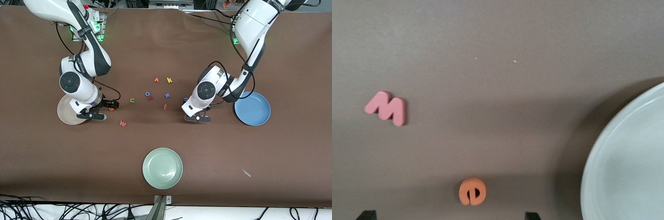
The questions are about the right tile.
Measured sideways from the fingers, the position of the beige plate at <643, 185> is 17.2 cm to the right.
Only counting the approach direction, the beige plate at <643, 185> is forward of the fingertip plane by 6.4 cm.
